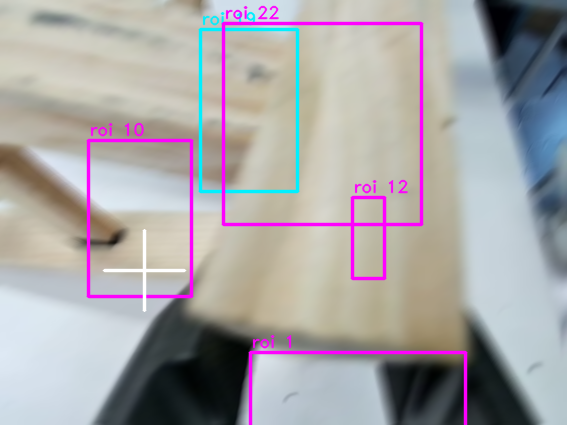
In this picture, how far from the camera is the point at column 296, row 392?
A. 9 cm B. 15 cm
B. 15 cm
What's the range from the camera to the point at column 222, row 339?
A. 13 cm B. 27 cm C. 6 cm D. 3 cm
C. 6 cm
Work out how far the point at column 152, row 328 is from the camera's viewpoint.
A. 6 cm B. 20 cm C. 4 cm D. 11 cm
A. 6 cm
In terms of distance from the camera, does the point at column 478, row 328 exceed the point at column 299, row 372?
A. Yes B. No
B. No
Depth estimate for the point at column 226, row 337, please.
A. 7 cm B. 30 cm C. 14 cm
A. 7 cm
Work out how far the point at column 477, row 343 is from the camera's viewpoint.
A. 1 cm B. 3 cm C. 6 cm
C. 6 cm
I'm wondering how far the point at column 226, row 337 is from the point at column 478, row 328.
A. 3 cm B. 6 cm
B. 6 cm
